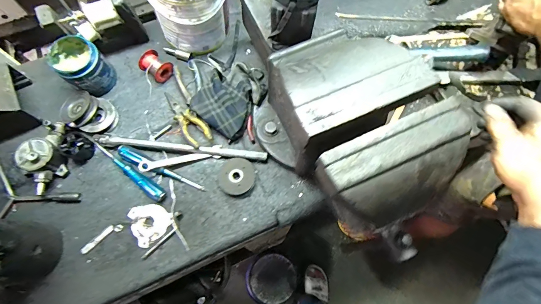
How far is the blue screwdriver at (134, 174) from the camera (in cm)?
62.4
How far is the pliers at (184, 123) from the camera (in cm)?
64.5
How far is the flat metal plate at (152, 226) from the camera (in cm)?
60.5
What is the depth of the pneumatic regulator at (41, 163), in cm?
61.1
